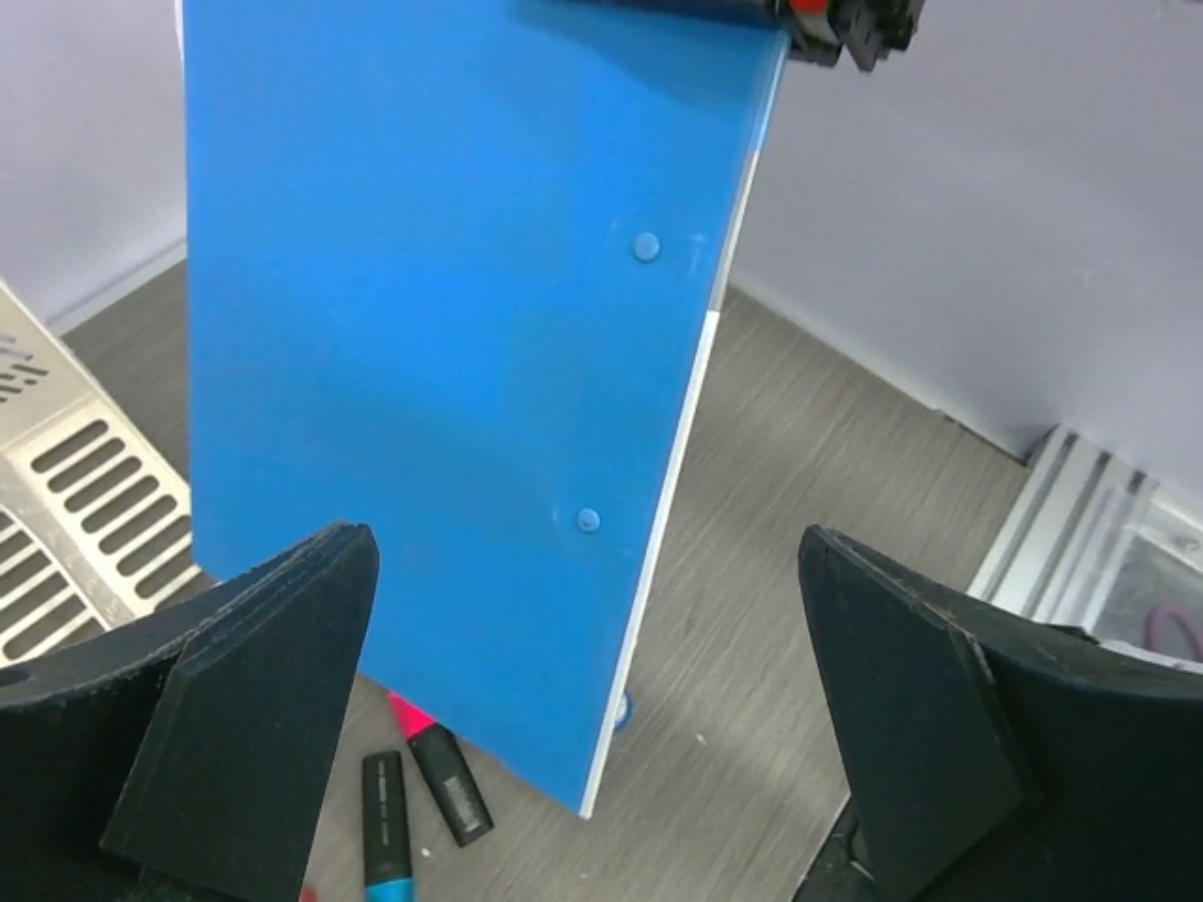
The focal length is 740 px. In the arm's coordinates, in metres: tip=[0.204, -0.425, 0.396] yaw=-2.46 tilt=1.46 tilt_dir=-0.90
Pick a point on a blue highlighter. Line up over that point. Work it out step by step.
Blue highlighter: at (386, 825)
Spot straight below the gripper: (562, 711)
Gap right in the picture ≈ -0.097 m
Gap up in the picture ≈ -0.012 m
Picture right, in the arm's axes = (cos(yaw), sin(yaw)) = (cos(-2.46), sin(-2.46)) = (-0.777, -0.630)
Picture up, in the arm's axes = (-sin(yaw), cos(yaw)) = (0.630, -0.777)
Move = gap right × picture right + gap up × picture up = -0.097 × (-0.777, -0.630) + (-0.012) × (0.630, -0.777) = (0.068, 0.070) m
New position = tip + move = (0.204, -0.425) + (0.068, 0.070) = (0.272, -0.355) m
Distance to move = √(0.068² + 0.070²) = 0.098 m
Lined up before moving (within 0.02 m)? 0.098 ≥ 0.02, so no
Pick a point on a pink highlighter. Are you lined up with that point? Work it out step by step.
Pink highlighter: at (440, 760)
Spot straight below the gripper: (562, 711)
Gap right in the picture ≈ -0.068 m
Gap up in the picture ≈ 0.026 m, after correcting for the viewing angle (in raw pixels, the point is below the landing spot)
Picture right, in the arm's axes = (cos(yaw), sin(yaw)) = (cos(-2.46), sin(-2.46)) = (-0.777, -0.630)
Picture up, in the arm's axes = (-sin(yaw), cos(yaw)) = (0.630, -0.777)
Move = gap right × picture right + gap up × picture up = -0.068 × (-0.777, -0.630) + 0.026 × (0.630, -0.777) = (0.069, 0.023) m
New position = tip + move = (0.204, -0.425) + (0.069, 0.023) = (0.273, -0.402) m
Distance to move = √(0.069² + 0.023²) = 0.073 m
Lined up (within 0.02 m)? 0.073 ≥ 0.02, so no
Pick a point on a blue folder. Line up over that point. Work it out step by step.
Blue folder: at (465, 207)
Spot straight below the gripper: (562, 711)
Gap right in the picture ≈ -0.039 m
Gap up in the picture ≈ 0.131 m
Picture right, in the arm's axes = (cos(yaw), sin(yaw)) = (cos(-2.46), sin(-2.46)) = (-0.777, -0.630)
Picture up, in the arm's axes = (-sin(yaw), cos(yaw)) = (0.630, -0.777)
Move = gap right × picture right + gap up × picture up = -0.039 × (-0.777, -0.630) + 0.131 × (0.630, -0.777) = (0.113, -0.077) m
New position = tip + move = (0.204, -0.425) + (0.113, -0.077) = (0.317, -0.502) m
Distance to move = √(0.113² + (-0.077)²) = 0.137 m
Lined up before moving (within 0.02 m)? 0.137 ≥ 0.02, so no
